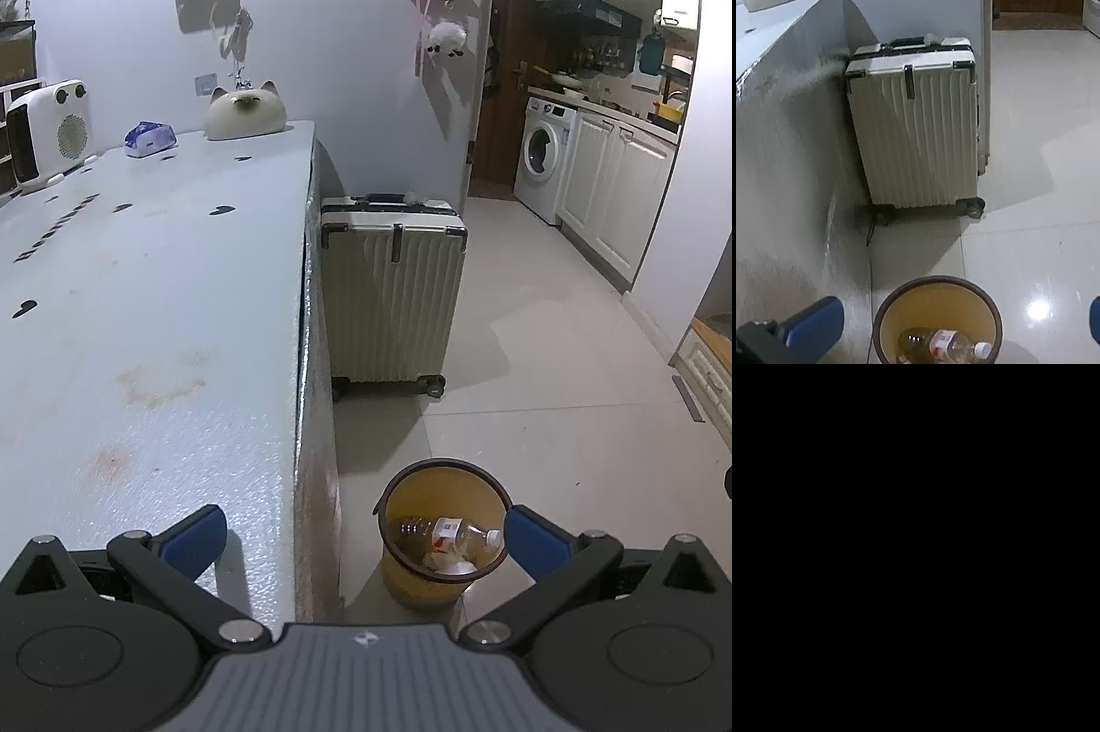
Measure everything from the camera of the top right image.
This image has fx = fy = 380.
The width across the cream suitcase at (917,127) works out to 342 mm.
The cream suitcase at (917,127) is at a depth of 1023 mm.
